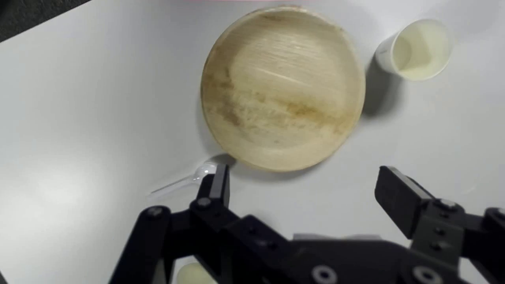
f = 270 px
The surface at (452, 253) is 39.9 centimeters above the tabletop.
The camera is 47.4 centimeters above the tabletop.
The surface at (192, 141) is 0.0 centimeters above the tabletop.
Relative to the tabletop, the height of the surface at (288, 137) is 2.6 centimeters.
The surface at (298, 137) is 2.6 centimeters above the tabletop.
